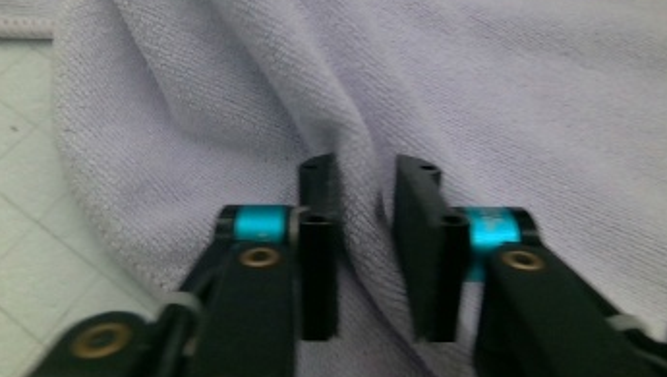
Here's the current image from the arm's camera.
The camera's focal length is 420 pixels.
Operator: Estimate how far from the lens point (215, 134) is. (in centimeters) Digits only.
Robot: 10.5
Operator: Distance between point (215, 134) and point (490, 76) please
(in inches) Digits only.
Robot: 3.4
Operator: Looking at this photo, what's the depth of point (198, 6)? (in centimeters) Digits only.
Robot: 10.8
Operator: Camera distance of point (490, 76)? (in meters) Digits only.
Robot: 0.132
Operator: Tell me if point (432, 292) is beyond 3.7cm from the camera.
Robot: yep
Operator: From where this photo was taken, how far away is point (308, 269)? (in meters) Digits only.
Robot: 0.077
